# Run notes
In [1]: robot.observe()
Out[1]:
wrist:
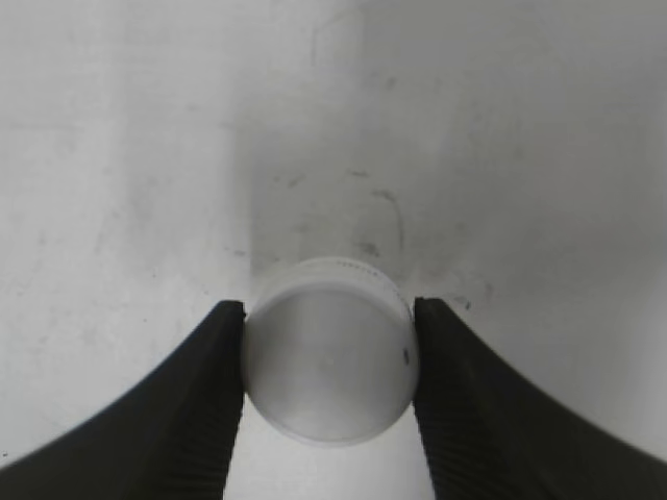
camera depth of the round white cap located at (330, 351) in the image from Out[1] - 0.108 metres
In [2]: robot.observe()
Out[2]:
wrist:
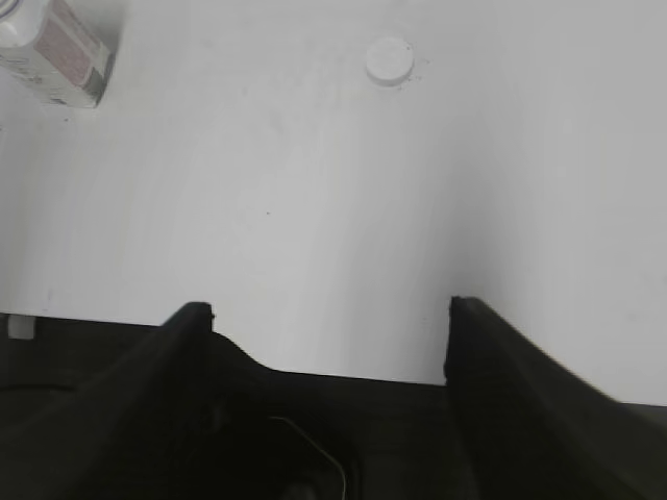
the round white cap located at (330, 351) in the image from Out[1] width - 0.037 metres
